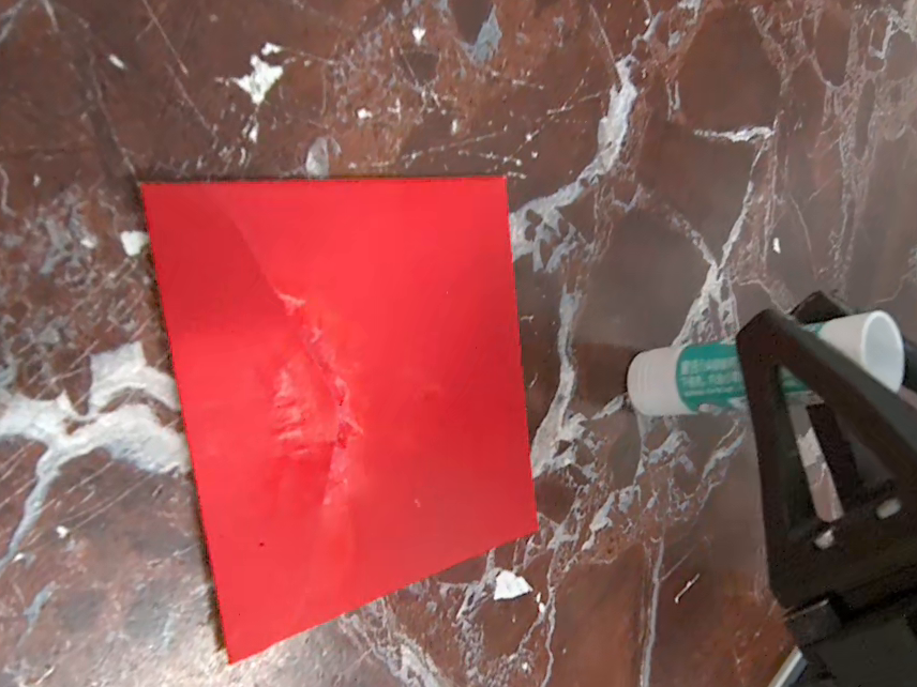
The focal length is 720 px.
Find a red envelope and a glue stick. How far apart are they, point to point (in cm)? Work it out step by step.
Red envelope: at (333, 289), depth ≈ 19.2 cm
Glue stick: at (682, 379), depth ≈ 26.4 cm
Difference across the image ≈ 11.6 cm
Depth difference = 26.4 - 19.2 = 7.2 cm
Total distance = √(difference across the image² + depth difference²) = √(11.6² + 7.2²) = 13.7 cm
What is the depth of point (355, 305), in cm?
19.7
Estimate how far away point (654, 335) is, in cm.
28.2
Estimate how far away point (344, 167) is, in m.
0.20
